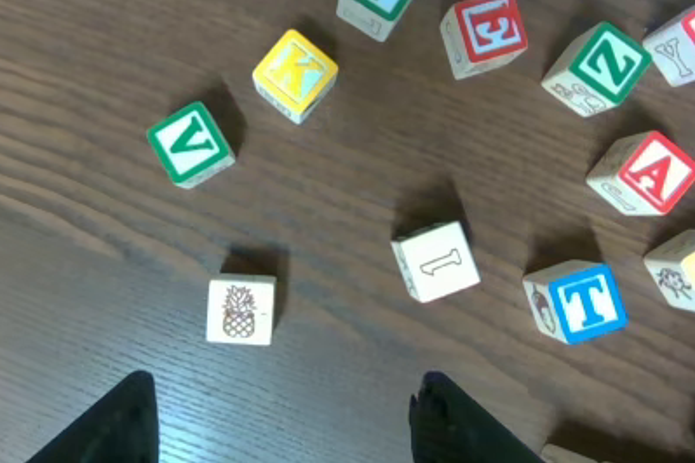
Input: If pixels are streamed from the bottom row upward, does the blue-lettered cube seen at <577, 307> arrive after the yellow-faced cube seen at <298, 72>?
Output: no
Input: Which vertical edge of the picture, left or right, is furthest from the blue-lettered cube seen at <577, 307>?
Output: left
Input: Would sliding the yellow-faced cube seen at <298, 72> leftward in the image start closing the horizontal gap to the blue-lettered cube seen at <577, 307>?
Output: no
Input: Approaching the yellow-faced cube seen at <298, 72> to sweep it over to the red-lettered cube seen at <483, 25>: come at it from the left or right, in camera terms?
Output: left
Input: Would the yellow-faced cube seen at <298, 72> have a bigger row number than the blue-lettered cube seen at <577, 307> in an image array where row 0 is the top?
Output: no
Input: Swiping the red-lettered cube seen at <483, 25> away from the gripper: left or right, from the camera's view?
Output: right
